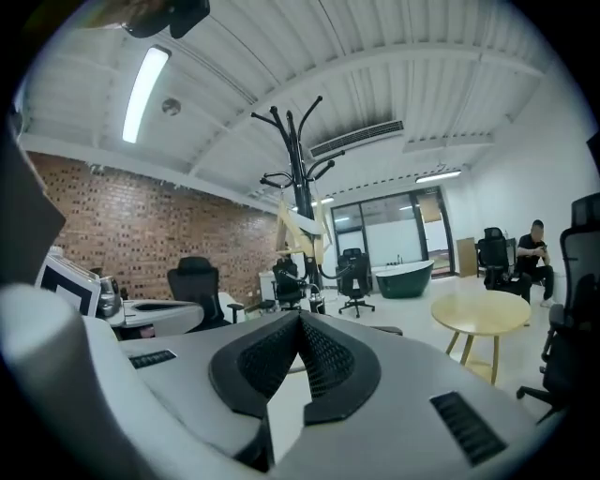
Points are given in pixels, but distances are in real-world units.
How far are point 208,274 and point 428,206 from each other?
8.430 m

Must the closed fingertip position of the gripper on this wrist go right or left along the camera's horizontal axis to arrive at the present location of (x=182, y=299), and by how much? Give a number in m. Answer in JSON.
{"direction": "left", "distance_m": 1.718}

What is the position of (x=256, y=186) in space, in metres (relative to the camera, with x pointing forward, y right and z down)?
(4.860, -1.557, -1.916)

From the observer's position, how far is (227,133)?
2.376m

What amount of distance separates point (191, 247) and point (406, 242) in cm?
813.3

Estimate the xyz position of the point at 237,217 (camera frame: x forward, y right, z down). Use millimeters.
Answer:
(4805, -2193, -757)

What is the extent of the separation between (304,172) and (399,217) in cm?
704.7

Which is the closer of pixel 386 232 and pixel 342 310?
pixel 342 310

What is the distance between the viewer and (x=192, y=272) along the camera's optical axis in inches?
74.16

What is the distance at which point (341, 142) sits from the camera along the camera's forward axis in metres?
2.847

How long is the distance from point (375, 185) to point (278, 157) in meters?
4.655

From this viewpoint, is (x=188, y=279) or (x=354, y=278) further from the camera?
(x=354, y=278)

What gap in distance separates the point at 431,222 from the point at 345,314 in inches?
227.11

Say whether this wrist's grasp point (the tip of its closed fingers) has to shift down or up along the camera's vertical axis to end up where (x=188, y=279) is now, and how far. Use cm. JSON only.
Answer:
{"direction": "down", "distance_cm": 56.6}

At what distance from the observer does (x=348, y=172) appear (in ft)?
16.019

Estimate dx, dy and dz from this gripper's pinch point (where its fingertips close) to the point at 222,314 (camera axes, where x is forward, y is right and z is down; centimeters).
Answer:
(195.4, -127.6, 119.9)

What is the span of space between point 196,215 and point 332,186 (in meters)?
5.257

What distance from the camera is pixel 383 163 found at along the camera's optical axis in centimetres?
431.9

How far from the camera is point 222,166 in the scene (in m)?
3.789

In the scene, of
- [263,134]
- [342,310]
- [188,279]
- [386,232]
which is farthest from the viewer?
[386,232]

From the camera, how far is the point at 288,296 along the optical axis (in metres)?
3.802

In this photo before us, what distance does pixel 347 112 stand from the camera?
95.26 inches

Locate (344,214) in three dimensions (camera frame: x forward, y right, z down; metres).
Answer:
(7.218, 2.329, -1.311)

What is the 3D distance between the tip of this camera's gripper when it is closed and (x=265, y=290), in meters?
5.473

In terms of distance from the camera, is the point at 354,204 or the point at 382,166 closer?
the point at 382,166

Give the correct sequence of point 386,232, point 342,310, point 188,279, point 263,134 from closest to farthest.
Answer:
point 188,279, point 263,134, point 342,310, point 386,232

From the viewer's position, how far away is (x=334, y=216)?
7.471 meters
